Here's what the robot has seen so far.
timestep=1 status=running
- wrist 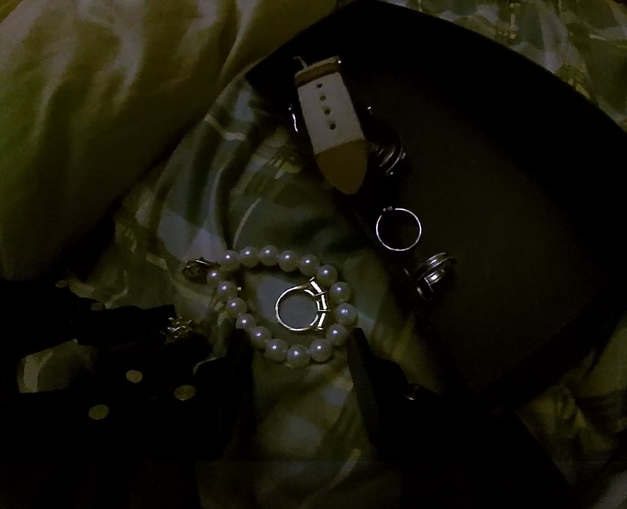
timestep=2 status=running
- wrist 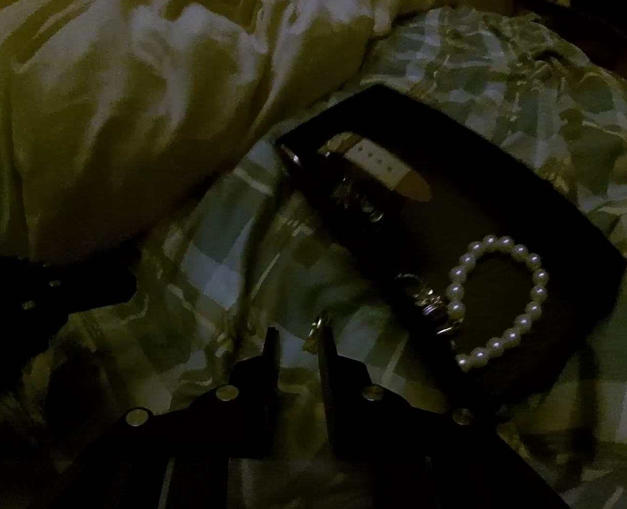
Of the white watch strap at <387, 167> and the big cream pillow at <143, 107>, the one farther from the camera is the big cream pillow.
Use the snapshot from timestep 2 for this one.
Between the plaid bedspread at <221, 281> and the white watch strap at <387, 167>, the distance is 0.114 meters.
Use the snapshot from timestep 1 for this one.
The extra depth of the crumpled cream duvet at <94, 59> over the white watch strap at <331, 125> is 0.027 meters.
